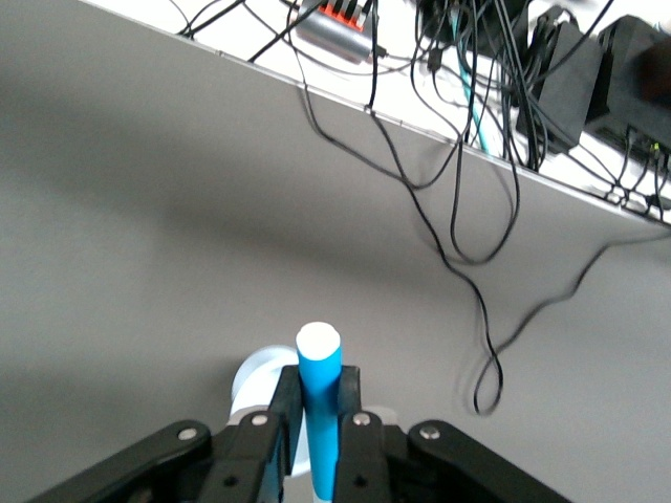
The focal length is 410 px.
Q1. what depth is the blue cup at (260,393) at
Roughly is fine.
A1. 29 cm

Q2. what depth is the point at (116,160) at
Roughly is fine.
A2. 39 cm

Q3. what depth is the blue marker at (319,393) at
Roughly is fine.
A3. 15 cm

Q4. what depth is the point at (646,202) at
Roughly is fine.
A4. 62 cm

